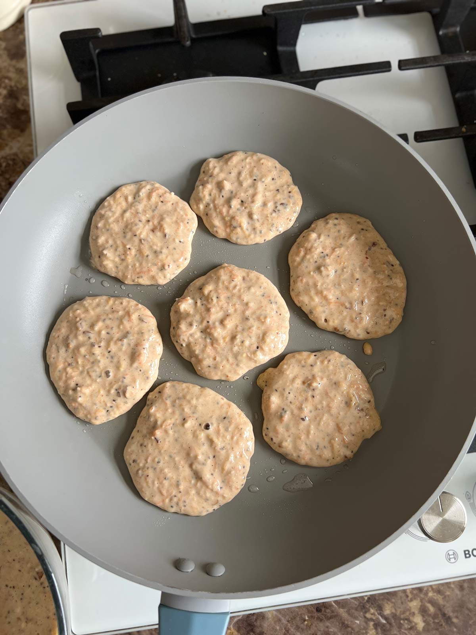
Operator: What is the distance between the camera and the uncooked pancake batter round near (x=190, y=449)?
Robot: 57 cm.
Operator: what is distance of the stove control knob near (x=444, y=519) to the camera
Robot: 55 cm.
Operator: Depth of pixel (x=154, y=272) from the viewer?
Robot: 60 cm.
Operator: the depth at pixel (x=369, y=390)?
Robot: 59 cm.
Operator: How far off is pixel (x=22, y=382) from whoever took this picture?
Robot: 57 cm.
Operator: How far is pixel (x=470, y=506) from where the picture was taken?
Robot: 56 cm.
